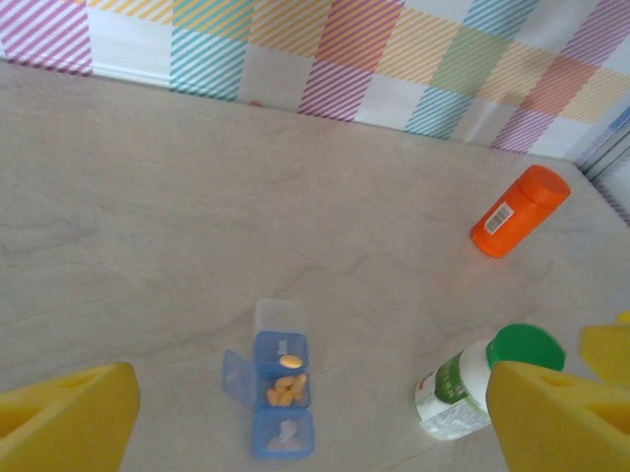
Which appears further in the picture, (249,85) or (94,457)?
(249,85)

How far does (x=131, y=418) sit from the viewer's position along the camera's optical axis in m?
0.10

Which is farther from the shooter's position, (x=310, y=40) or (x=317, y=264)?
(x=310, y=40)

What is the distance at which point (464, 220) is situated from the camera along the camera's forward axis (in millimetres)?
506

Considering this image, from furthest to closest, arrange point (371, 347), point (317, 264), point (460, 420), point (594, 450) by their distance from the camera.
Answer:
1. point (317, 264)
2. point (371, 347)
3. point (460, 420)
4. point (594, 450)

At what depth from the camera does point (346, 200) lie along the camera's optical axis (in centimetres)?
46.0

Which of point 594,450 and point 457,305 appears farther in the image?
point 457,305

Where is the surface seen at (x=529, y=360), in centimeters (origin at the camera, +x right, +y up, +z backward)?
(13.4, -7.5, -23.4)

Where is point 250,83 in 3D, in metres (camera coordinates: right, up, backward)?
(-0.078, 0.205, -0.512)

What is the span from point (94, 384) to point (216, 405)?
210 mm

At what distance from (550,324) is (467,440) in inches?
7.79

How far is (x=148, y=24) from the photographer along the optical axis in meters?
0.44

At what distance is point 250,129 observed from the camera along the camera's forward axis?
492 millimetres

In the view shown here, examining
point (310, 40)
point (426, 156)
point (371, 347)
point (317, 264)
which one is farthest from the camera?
point (426, 156)

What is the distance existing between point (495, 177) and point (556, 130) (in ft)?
0.60

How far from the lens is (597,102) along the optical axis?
2.112 ft

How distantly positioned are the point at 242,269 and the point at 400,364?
16.2 centimetres

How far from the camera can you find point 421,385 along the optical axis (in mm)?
306

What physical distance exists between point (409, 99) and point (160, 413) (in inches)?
20.27

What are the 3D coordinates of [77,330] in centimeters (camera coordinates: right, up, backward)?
(-16.6, -6.7, -27.4)

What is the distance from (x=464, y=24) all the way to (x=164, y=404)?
54.9 cm

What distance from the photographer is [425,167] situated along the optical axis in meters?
0.56

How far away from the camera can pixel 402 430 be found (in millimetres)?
299
